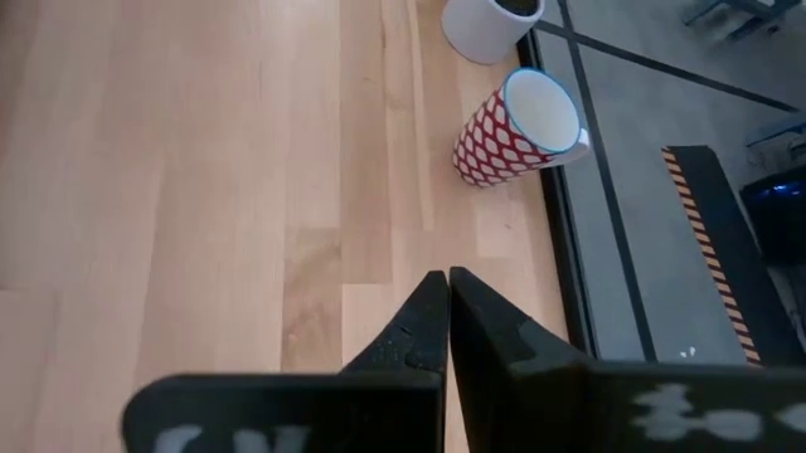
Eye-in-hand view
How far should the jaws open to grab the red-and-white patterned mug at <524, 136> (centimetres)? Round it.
8 centimetres
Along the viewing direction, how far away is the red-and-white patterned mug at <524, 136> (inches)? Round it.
13 inches
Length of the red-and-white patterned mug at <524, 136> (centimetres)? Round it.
11 centimetres
